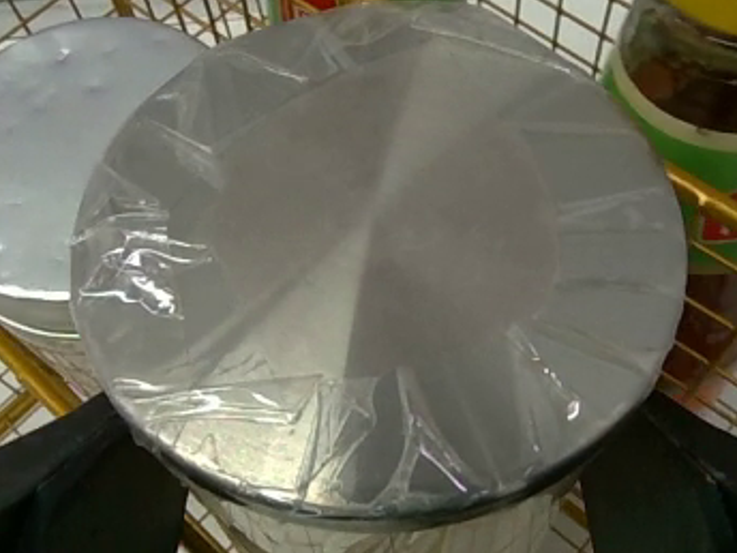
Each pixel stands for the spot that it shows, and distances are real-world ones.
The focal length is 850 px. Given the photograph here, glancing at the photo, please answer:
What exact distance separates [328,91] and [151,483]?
0.050 m

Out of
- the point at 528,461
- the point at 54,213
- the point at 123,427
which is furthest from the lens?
the point at 54,213

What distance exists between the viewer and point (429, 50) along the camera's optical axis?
9.9 centimetres

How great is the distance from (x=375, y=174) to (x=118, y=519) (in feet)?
0.150

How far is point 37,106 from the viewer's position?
0.137m

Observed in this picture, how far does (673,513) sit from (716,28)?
0.197ft

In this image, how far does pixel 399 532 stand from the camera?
0.086m

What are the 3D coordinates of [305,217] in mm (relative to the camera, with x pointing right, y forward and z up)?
(-7, 93, 6)

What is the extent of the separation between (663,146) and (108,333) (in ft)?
0.274

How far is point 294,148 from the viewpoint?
0.314 feet

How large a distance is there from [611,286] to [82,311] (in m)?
0.057

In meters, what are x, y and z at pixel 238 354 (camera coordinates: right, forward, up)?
(-0.014, 0.089, -0.008)

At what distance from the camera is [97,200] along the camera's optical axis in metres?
0.096

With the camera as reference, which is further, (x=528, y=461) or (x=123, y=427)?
(x=123, y=427)

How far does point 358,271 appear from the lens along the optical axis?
9.1 cm

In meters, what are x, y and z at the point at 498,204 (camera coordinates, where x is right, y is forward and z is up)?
(0.014, 0.092, 0.008)

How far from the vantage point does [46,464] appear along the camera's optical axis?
0.091m

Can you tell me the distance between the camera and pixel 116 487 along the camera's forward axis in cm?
9.3

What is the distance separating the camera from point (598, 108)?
9.5 cm

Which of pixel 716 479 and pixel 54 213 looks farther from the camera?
pixel 54 213

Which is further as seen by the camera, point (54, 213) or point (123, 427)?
point (54, 213)

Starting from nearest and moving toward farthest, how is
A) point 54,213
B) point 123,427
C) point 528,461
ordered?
point 528,461, point 123,427, point 54,213

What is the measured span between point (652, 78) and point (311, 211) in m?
0.057
